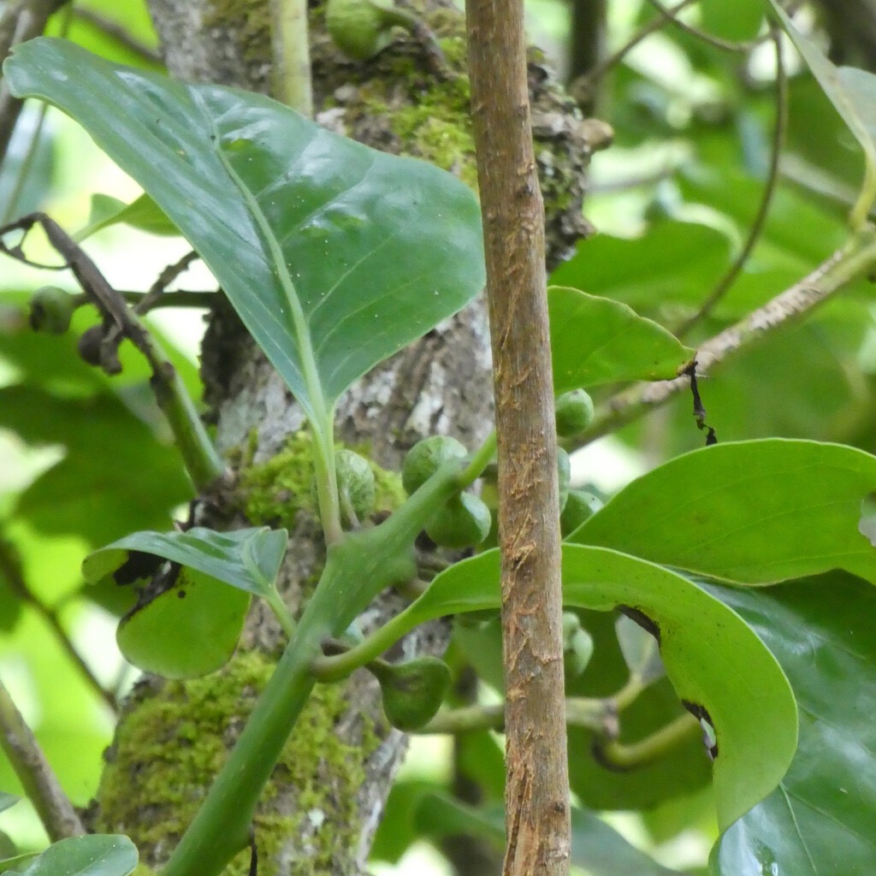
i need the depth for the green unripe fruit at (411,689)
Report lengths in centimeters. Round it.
Around 46 cm.

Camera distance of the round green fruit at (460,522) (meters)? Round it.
Around 0.47 m.

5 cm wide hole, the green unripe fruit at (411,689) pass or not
Yes.

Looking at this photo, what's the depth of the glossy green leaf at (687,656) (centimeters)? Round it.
Around 44 cm.

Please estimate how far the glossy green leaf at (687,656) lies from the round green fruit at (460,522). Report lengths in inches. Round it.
Around 3 in.

